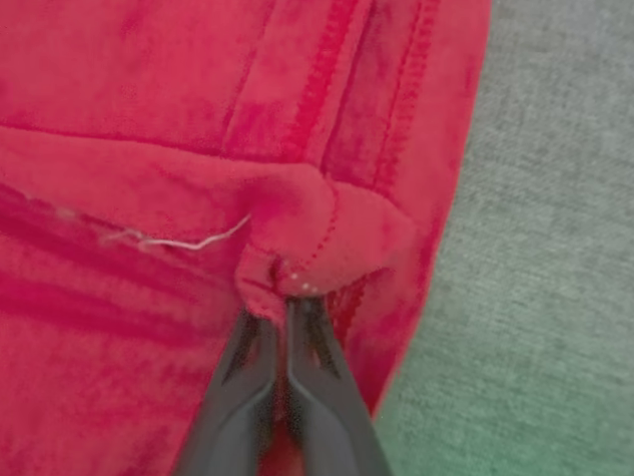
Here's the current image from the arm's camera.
Question: In this picture, how far from the camera is pixel x=454, y=350?
Answer: 0.103 m.

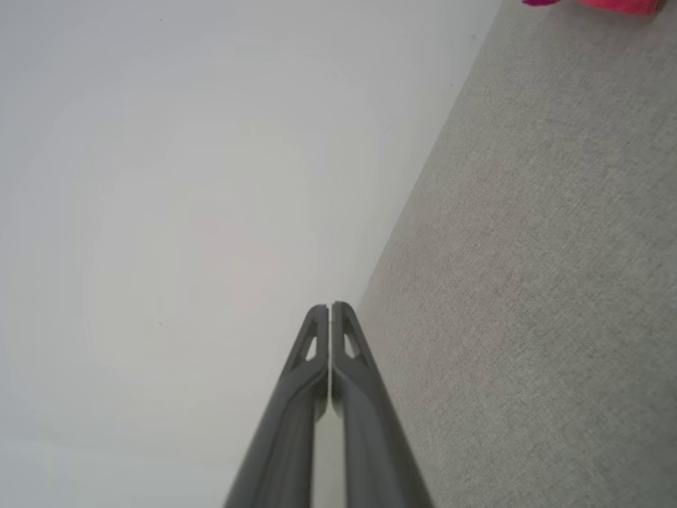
Question: In this picture, how far from the camera is pixel x=104, y=68?
Answer: 0.423 m.

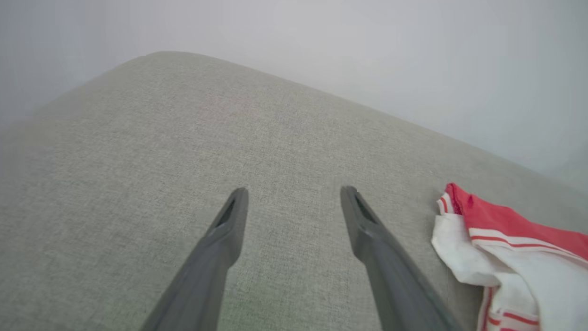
Question: In this picture, how far from the camera is pixel x=222, y=185?
Answer: 0.196 m.

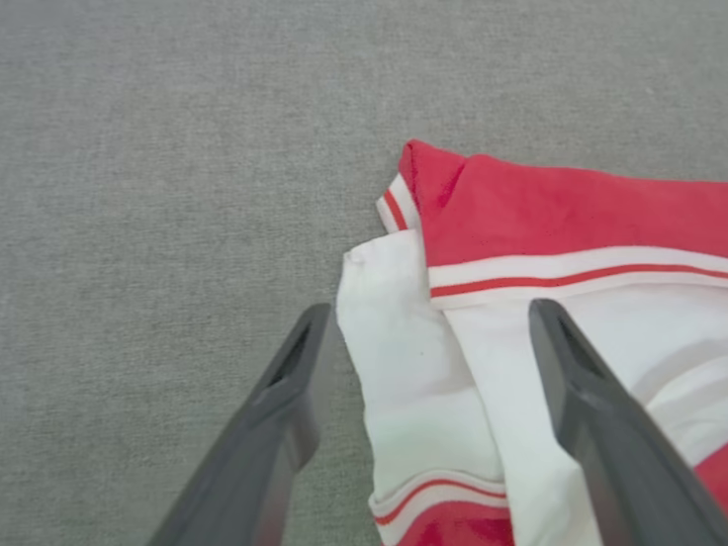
Question: In this picture, how far from the camera is pixel x=113, y=324?
Answer: 0.195 m.

